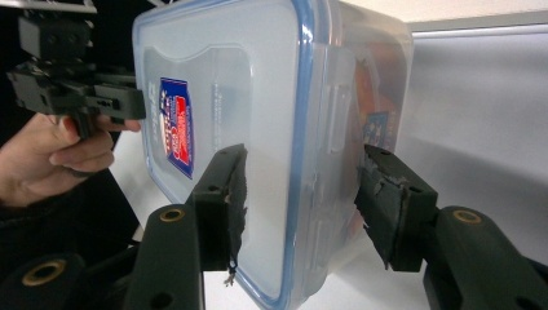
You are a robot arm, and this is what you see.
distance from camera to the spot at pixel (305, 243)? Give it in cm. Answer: 8.4 cm
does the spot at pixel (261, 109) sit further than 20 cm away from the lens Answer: no
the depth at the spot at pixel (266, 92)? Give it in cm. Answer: 8.4 cm
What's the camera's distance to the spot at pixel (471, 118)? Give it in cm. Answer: 13.4 cm
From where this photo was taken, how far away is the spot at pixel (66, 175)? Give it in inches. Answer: 11.8 in
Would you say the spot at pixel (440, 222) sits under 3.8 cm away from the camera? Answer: no
